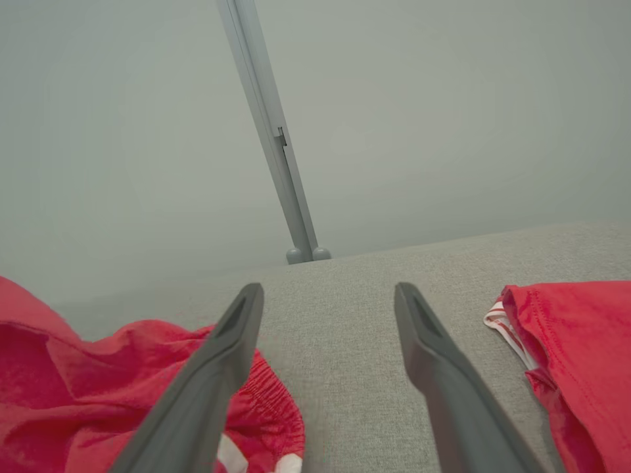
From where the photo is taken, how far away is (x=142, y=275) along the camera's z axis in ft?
2.813

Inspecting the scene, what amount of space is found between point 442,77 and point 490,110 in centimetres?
10.3

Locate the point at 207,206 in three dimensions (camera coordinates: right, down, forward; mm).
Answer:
(-246, -67, 744)

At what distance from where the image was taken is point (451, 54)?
0.544m

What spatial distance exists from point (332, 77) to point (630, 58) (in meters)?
0.484

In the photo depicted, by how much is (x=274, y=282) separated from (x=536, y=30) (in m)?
0.563

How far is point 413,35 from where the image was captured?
0.541 m

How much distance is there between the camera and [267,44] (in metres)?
0.576

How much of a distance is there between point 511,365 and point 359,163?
494mm

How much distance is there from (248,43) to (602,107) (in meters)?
0.619

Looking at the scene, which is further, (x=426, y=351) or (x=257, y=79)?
(x=257, y=79)

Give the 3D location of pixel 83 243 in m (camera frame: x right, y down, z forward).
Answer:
(-0.596, 0.018, 0.833)

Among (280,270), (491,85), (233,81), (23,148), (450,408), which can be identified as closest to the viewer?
(450,408)

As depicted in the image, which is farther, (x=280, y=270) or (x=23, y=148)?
(x=23, y=148)

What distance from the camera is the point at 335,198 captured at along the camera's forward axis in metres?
0.684

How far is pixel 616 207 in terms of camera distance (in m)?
0.610

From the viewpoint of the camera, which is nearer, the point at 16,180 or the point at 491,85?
the point at 491,85

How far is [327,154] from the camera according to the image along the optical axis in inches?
25.40

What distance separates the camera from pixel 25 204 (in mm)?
799

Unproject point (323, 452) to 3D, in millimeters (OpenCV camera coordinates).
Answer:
(5, 131, 185)

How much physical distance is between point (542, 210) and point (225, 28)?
685mm

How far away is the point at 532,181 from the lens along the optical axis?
613mm

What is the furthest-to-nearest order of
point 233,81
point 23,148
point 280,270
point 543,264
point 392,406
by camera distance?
point 23,148, point 233,81, point 280,270, point 543,264, point 392,406
